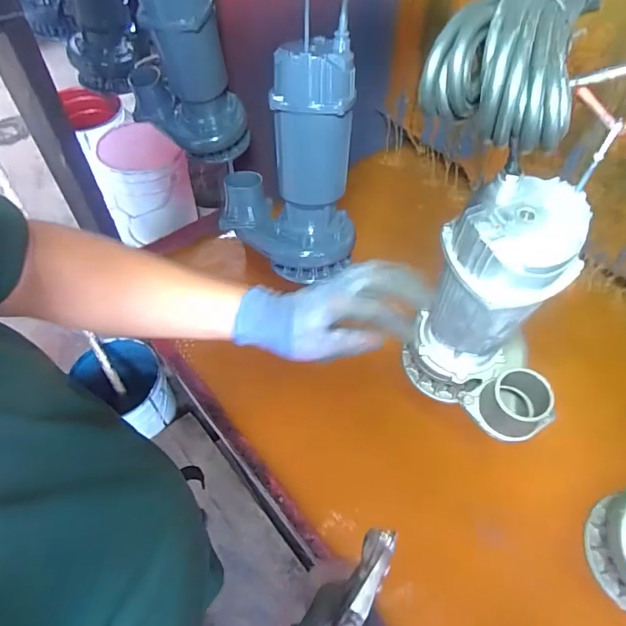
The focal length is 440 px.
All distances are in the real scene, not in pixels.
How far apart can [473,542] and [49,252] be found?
1.036 m

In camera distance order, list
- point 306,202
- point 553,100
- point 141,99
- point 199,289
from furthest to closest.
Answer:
point 141,99 → point 306,202 → point 199,289 → point 553,100

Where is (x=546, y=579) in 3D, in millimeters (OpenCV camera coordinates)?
(492, 561, 929)

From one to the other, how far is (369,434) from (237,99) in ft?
3.089

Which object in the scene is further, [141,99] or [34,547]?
[141,99]

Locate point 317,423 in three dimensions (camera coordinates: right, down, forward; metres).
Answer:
(0.012, 0.332, 1.332)

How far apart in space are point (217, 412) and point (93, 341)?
549mm

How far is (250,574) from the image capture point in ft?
4.413

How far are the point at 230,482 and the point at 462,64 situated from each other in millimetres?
1470

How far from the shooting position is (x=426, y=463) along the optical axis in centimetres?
117.7

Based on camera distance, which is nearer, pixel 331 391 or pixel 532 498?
pixel 532 498

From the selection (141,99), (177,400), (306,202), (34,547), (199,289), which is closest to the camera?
(34,547)

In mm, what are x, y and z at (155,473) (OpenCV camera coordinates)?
(-143, 146, 400)

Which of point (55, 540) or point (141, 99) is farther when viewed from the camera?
point (141, 99)

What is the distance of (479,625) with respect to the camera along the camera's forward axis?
90.1 centimetres

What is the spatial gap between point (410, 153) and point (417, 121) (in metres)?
0.276

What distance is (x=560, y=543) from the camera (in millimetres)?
968

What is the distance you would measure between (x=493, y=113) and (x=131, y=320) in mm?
383

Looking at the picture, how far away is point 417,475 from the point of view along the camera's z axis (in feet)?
3.821

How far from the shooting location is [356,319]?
1.414ft

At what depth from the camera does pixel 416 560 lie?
1015 millimetres

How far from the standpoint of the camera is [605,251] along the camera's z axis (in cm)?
123.2

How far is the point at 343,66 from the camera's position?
63.1cm
